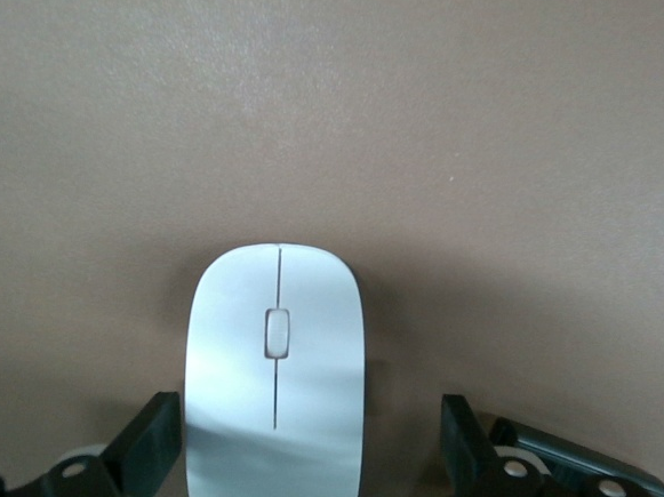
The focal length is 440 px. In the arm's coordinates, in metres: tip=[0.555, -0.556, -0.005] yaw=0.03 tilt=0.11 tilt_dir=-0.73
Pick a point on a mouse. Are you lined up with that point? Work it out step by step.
Mouse: at (276, 375)
Where the gripper would land: (311, 404)
Gap right in the image ≈ -0.010 m
Gap up in the image ≈ 0.021 m
Image right, in the arm's axes = (cos(yaw), sin(yaw)) = (cos(0.03), sin(0.03)) = (1.000, 0.030)
Image up, in the arm's axes = (-sin(yaw), cos(yaw)) = (-0.030, 1.000)
Move = gap right × image right + gap up × image up = -0.010 × (1.000, 0.030) + 0.021 × (-0.030, 1.000) = (-0.011, 0.021) m
Target = tip + move = (0.555, -0.556) + (-0.011, 0.021) = (0.544, -0.535) m
Length of the move = √((-0.011)² + 0.021²) = 0.024 m
Lined up (within 0.02 m)? 0.024 ≥ 0.02, so no
